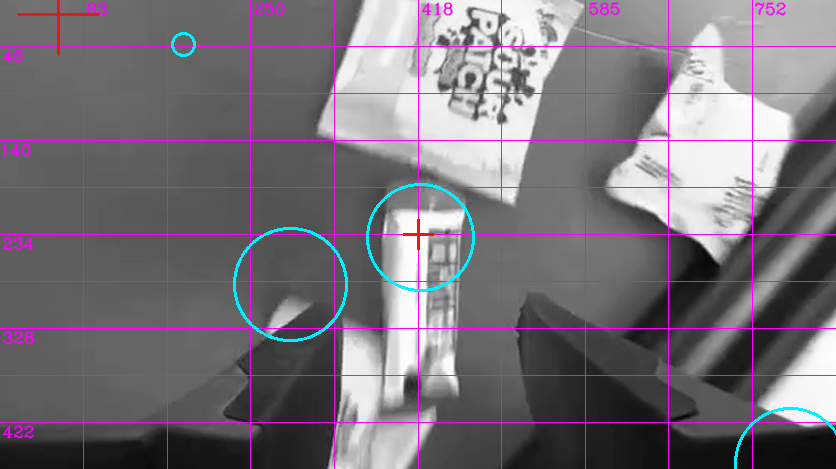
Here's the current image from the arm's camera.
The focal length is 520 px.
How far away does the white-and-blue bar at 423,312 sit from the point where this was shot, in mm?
202 mm
